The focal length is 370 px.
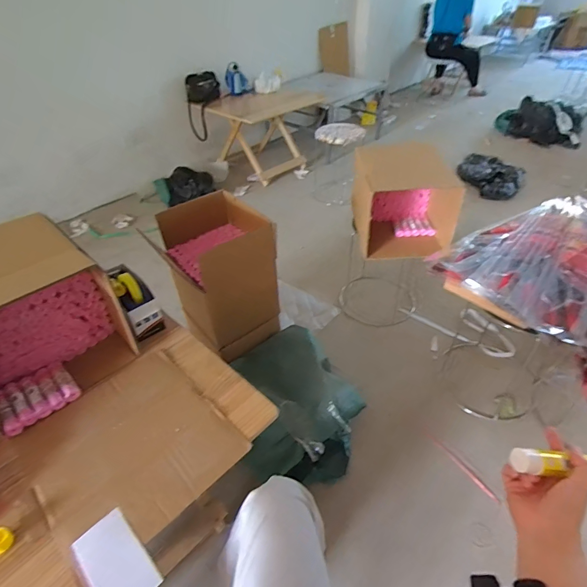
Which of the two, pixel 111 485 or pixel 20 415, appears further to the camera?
pixel 20 415

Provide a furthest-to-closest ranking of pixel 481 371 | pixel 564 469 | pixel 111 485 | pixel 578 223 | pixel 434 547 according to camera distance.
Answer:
pixel 481 371, pixel 578 223, pixel 434 547, pixel 111 485, pixel 564 469

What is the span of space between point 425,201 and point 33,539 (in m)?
1.462

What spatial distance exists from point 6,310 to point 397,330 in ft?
4.395

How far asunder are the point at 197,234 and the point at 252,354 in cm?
48.1

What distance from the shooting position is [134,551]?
2.009 feet

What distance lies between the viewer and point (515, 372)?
1.388 metres

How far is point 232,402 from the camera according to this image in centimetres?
82.5

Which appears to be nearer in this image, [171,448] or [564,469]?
[564,469]

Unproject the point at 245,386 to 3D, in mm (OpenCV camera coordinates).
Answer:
(-109, 214, 847)

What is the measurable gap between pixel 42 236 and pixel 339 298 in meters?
1.289

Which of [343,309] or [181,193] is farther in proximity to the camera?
[181,193]

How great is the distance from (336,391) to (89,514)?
73.8 cm

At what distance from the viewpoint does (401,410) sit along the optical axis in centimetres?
134.3

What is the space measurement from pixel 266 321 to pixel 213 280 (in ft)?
1.048

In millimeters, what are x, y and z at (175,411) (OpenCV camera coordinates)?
(-260, 259, 809)

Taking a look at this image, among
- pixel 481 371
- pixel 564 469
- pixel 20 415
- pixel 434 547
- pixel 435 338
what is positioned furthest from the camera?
pixel 435 338

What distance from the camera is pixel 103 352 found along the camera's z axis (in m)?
0.933

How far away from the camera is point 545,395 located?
4.282 ft

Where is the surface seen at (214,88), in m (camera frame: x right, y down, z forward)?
(-0.552, -1.424, 2.560)

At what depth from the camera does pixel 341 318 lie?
1.668 m

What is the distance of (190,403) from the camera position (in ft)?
2.717

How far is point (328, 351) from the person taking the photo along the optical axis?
1497mm
